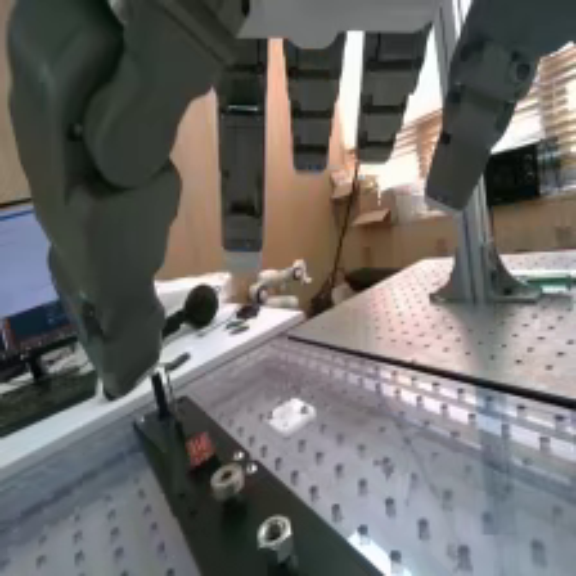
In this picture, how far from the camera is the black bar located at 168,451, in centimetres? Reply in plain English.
The camera is 34.0 cm from the black bar located at 168,451.

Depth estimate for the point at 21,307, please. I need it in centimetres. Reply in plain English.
92.2 cm.

